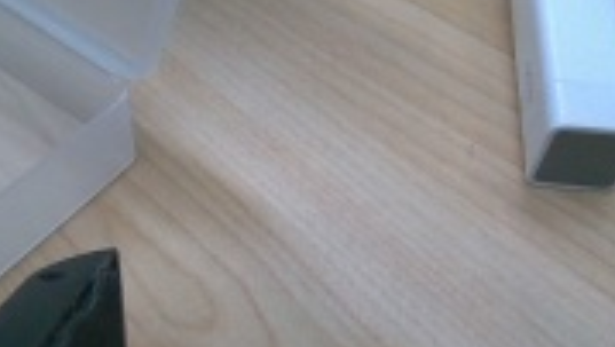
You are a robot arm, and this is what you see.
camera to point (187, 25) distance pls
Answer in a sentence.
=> Relative to the camera, point (187, 25) sits at a depth of 184 millimetres.
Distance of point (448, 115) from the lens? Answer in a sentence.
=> The camera is separated from point (448, 115) by 170 millimetres.
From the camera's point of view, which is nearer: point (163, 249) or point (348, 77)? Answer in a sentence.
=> Of point (163, 249) and point (348, 77), nearest the camera position is point (163, 249).
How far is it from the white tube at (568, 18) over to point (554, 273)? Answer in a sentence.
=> Taking depth into account, the white tube at (568, 18) and point (554, 273) are 54 millimetres apart.
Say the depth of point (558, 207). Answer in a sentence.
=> The depth of point (558, 207) is 155 millimetres.
